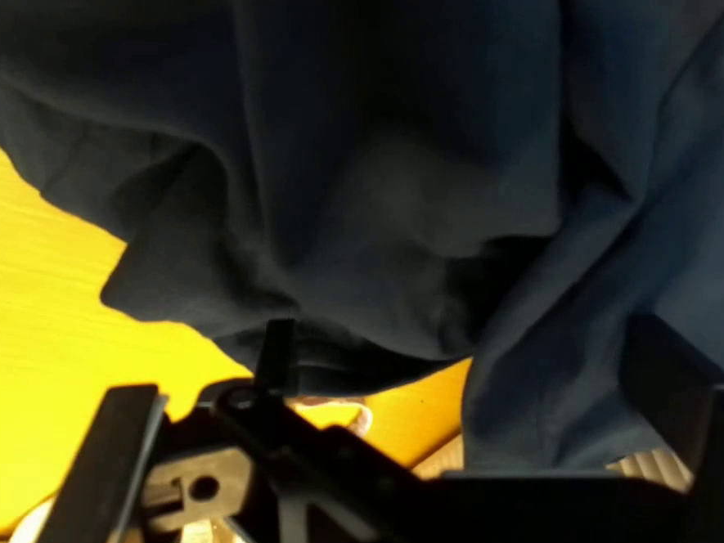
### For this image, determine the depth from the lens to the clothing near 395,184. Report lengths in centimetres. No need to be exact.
14 cm.

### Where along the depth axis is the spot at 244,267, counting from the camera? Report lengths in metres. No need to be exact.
0.16 m.

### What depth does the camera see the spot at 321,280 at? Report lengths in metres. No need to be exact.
0.15 m.

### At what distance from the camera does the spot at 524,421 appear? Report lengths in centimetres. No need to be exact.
16 cm.

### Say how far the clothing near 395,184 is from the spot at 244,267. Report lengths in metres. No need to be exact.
0.05 m.

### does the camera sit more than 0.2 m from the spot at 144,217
No.

